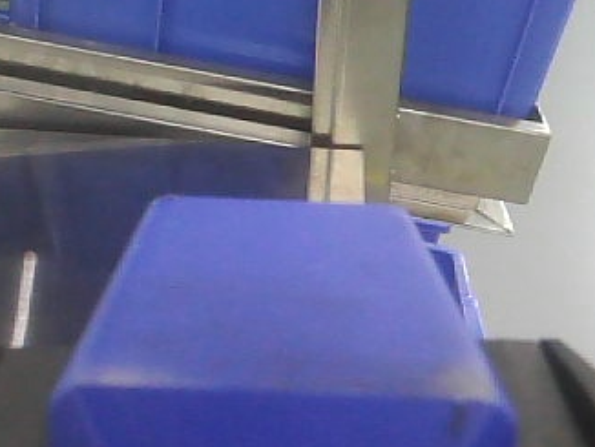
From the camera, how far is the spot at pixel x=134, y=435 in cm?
7.5 cm
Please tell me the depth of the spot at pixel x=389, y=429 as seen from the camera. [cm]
7.6 cm
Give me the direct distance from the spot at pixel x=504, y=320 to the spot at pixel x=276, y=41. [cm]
109.7 cm
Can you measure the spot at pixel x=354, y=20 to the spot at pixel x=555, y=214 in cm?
146.7 cm
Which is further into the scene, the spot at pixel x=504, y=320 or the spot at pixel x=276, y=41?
the spot at pixel x=504, y=320
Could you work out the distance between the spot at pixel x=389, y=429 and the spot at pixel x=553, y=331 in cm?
168.1 cm
